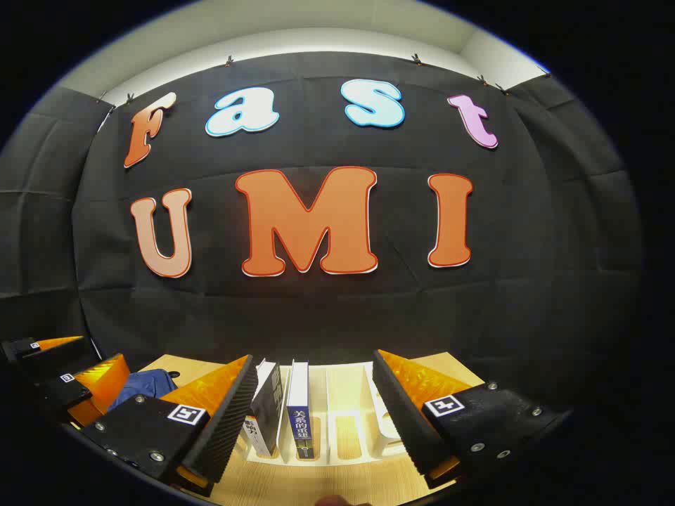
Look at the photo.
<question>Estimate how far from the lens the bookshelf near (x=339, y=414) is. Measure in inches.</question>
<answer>16.5 inches</answer>
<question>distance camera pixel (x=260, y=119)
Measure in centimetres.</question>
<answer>54.5 centimetres</answer>
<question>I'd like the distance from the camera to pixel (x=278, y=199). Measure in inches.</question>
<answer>22.1 inches</answer>
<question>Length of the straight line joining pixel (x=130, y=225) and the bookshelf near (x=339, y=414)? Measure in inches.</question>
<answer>37.2 inches</answer>
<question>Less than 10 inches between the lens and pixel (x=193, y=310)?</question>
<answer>no</answer>
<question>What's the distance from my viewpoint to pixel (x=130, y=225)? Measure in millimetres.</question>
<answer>538 millimetres</answer>
